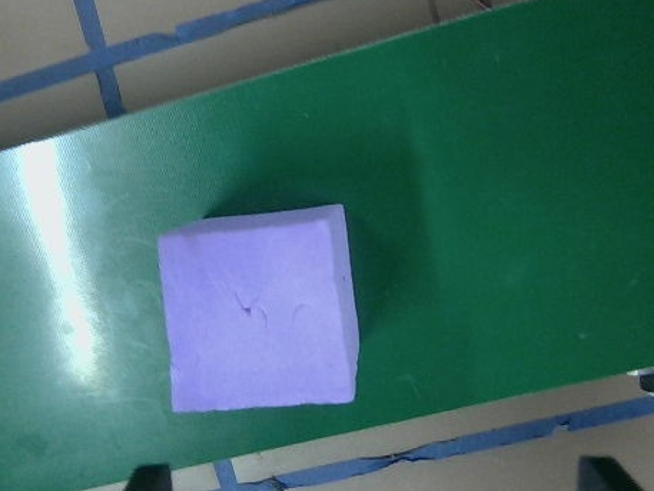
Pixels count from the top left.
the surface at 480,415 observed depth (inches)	13.8
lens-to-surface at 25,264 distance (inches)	10.9
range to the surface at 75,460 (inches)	11.3
